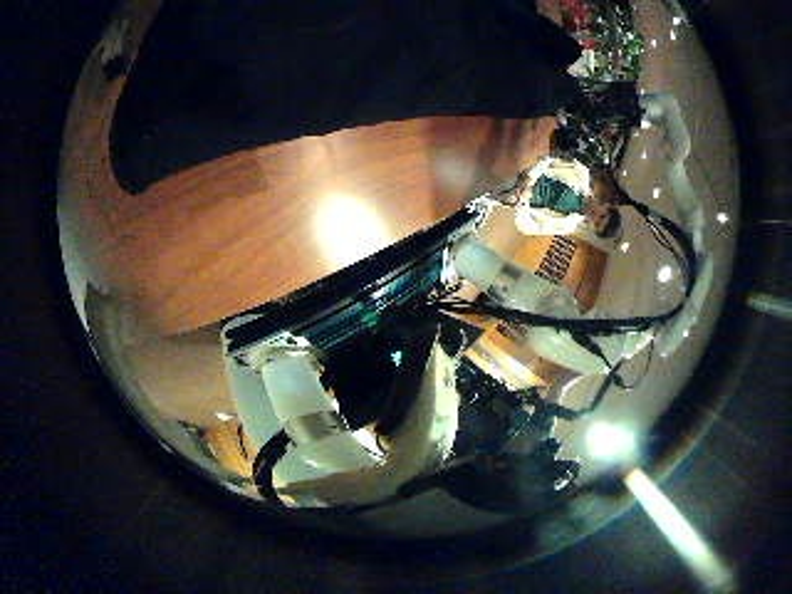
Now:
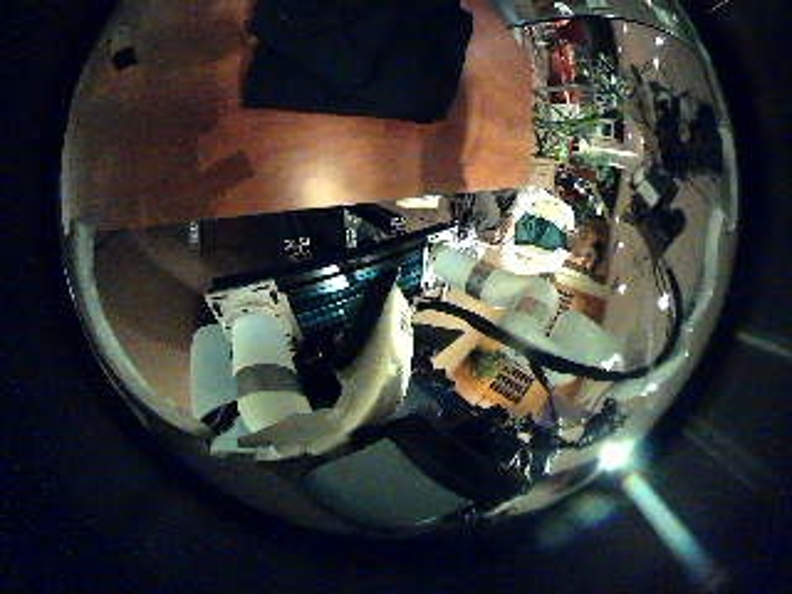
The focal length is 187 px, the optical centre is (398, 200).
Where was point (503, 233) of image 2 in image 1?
[519, 196]
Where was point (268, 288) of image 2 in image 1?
[284, 337]
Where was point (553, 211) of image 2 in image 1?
[569, 175]
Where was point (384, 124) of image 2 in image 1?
[395, 134]
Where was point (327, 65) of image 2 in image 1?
[258, 53]
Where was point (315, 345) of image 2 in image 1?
[341, 355]
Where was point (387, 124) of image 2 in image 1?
[399, 132]
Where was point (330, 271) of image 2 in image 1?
[346, 302]
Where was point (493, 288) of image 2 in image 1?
[519, 296]
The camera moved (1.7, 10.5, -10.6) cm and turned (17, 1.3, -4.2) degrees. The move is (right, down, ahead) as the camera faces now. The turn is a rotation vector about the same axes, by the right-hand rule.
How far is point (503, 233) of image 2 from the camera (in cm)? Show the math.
Match in image 1: (519, 196)
Lens distortion: too large to triangulate
Depth by eye ≈ 100.5 cm
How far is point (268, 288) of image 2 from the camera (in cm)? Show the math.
Match in image 1: (284, 337)
Lens distortion: too large to triangulate
Depth by eye ≈ 24.8 cm
